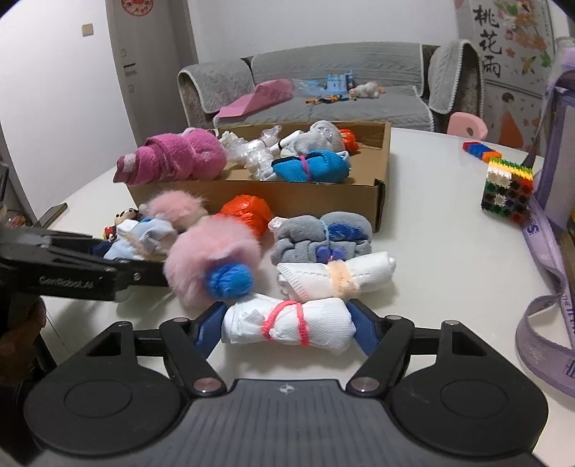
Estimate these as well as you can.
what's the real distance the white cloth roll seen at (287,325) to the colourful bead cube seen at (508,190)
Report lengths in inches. 9.6 in
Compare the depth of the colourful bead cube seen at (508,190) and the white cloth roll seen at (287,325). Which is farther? the colourful bead cube
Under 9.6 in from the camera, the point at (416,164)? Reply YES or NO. NO
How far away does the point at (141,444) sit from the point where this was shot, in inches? 1.3 in
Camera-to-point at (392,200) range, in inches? 10.4 in
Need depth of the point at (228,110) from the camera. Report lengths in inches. 52.0 in
